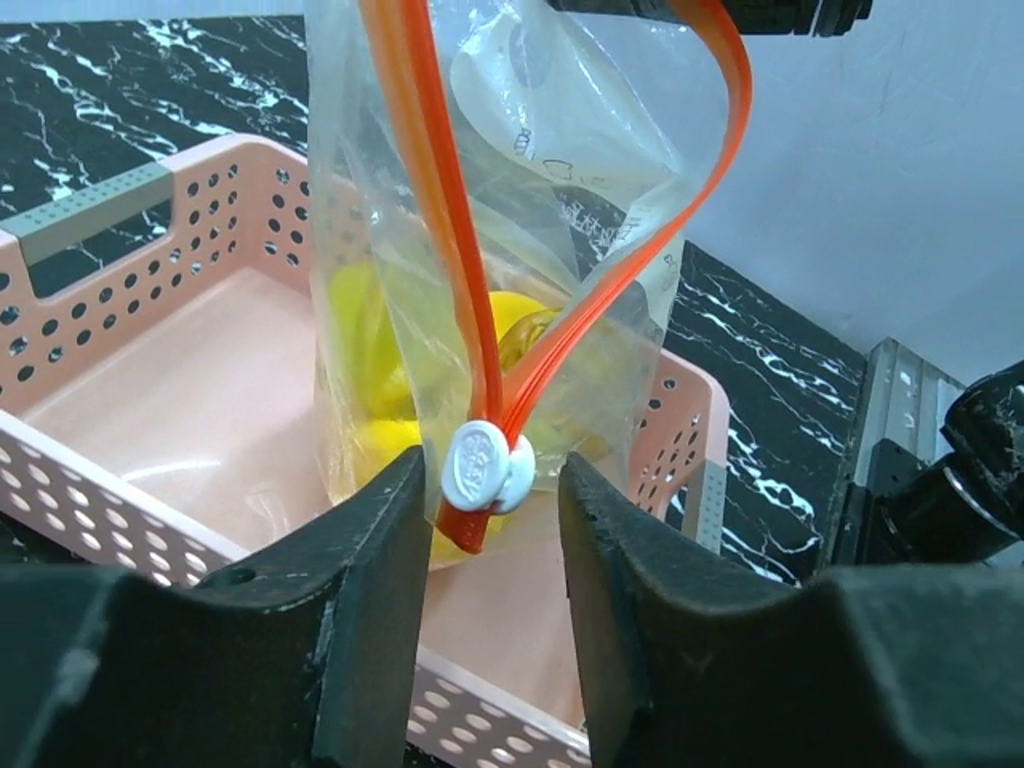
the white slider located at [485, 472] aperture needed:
0.017 metres
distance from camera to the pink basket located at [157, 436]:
0.282 metres
